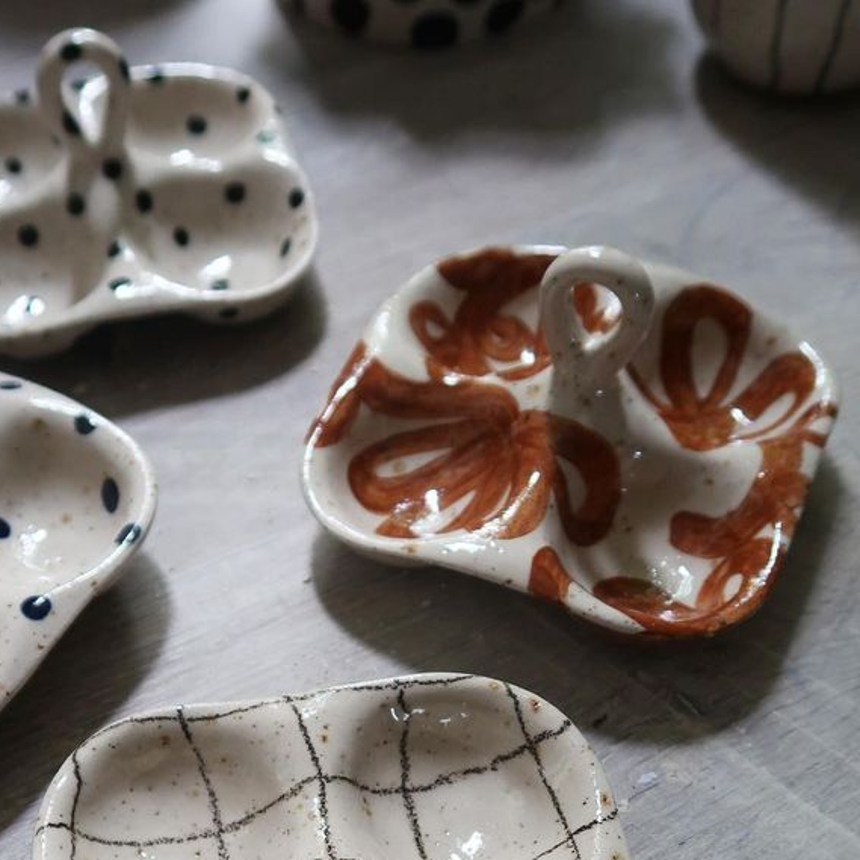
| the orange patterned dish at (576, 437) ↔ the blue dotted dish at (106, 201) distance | 16.7 centimetres |
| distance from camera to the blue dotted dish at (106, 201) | 61.5 centimetres |
